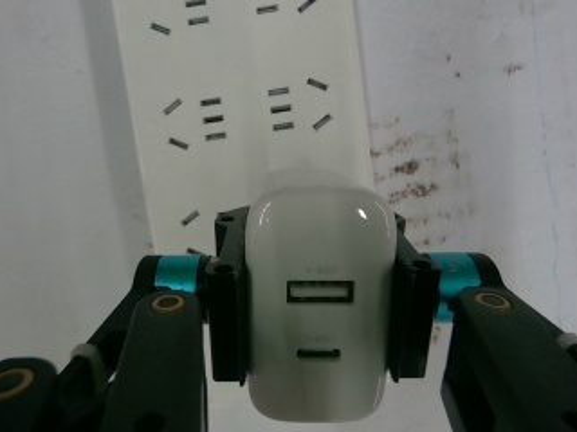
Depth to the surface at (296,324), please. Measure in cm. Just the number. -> 8.5
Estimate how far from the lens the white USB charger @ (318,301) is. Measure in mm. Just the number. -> 84
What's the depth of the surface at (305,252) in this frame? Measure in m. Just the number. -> 0.082
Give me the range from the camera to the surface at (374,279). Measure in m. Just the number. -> 0.084
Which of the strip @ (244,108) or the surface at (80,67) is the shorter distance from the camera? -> strip @ (244,108)
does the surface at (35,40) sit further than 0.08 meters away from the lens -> yes
